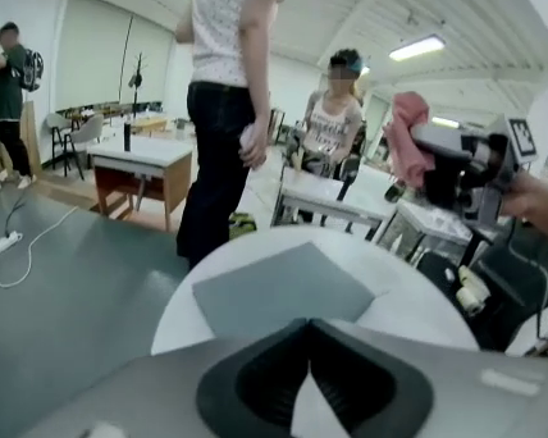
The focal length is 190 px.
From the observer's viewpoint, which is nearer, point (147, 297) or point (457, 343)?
point (457, 343)

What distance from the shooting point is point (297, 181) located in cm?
125.4

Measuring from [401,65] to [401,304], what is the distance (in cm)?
487.9

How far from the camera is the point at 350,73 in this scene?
956 millimetres

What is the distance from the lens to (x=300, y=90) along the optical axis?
15.861ft

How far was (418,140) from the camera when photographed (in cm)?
17.3

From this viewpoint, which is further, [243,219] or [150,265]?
[243,219]

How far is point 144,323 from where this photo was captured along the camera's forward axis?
81.1cm

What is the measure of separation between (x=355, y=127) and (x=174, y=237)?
1497 millimetres

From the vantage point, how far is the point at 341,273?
33.0 centimetres

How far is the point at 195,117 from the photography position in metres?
0.634

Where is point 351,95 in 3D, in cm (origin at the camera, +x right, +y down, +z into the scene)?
(50.4, -86.1, 113.0)

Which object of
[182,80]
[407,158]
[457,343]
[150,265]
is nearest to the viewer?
[407,158]

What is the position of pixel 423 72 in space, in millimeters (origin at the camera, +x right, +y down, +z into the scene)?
(2842, -3021, 2617)

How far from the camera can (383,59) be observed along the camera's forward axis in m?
2.991

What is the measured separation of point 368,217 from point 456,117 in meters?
5.069

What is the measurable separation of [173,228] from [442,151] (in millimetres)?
1562

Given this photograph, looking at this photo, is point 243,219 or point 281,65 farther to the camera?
point 281,65

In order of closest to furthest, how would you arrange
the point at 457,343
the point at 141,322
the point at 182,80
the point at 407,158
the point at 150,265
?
the point at 407,158 → the point at 457,343 → the point at 141,322 → the point at 150,265 → the point at 182,80

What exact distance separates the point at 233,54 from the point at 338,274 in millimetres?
695

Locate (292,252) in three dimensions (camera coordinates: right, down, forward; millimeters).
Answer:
(33, 61, 343)

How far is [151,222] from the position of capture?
1.438m

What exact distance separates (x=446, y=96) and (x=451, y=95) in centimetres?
23.5
